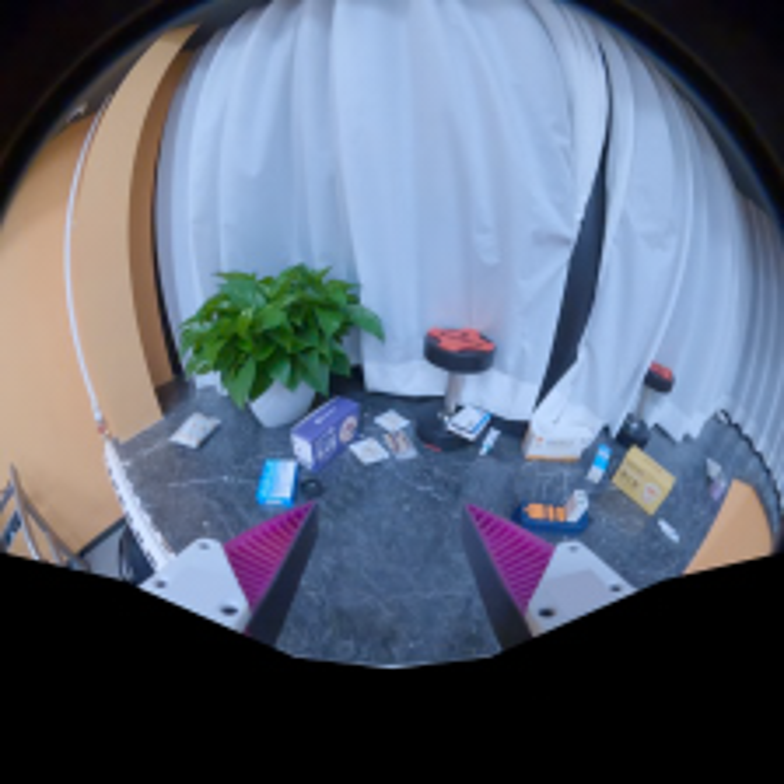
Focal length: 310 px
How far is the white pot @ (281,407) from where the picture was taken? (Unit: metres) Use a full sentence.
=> Relative to the camera, the white pot @ (281,407) sits at a depth of 0.731 m.
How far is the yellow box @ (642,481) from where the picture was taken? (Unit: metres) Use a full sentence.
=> Relative to the camera, the yellow box @ (642,481) sits at a depth of 0.541 m.
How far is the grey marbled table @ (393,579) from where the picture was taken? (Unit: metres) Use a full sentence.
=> Relative to the camera, the grey marbled table @ (393,579) sits at a depth of 0.447 m.
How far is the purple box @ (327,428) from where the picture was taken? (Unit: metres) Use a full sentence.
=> Relative to the camera, the purple box @ (327,428) sits at a depth of 0.649 m.
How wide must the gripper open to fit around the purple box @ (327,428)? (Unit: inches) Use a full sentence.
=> The real-world width of the purple box @ (327,428) is close to 3.7 in.
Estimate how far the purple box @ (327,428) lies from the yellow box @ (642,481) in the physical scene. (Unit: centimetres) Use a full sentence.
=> The distance separating the yellow box @ (642,481) and the purple box @ (327,428) is roughly 78.6 cm.
